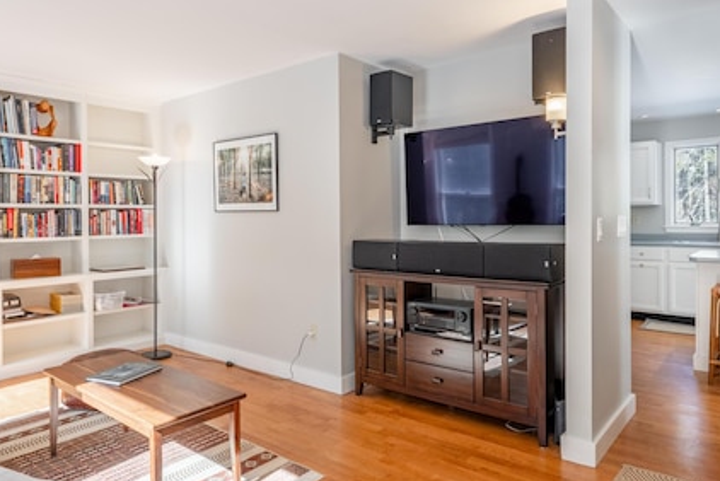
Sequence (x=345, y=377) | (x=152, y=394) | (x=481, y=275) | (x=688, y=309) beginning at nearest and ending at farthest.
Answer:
(x=152, y=394), (x=481, y=275), (x=345, y=377), (x=688, y=309)

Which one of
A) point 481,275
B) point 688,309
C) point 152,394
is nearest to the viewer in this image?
point 152,394

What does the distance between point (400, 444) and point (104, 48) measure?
3124 mm

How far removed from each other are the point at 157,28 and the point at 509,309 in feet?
8.67

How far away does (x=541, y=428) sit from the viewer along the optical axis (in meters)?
2.89

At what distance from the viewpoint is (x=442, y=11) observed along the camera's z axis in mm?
2931

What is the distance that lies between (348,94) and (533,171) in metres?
1.36

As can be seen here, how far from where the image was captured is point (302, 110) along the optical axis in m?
3.81

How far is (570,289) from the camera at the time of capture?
2.74 m

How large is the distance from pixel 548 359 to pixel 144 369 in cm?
213

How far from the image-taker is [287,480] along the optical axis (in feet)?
8.20

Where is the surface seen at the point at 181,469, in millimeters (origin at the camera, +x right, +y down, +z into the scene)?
(-877, 1123, 2562)

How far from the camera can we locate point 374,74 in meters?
3.85

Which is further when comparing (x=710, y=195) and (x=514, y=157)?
(x=710, y=195)

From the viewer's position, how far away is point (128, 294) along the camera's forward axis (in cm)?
507

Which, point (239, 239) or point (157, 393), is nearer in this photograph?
point (157, 393)

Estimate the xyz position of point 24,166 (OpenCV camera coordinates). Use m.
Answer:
(-2.76, -0.61, 4.15)

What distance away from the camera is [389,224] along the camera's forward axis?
4077mm

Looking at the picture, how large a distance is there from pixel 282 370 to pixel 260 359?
265 millimetres

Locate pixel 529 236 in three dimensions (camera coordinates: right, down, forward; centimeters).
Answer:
(111, -3, 350)

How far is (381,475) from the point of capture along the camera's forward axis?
2571 mm

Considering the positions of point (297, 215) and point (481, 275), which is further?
point (297, 215)

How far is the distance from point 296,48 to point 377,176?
1.10 m
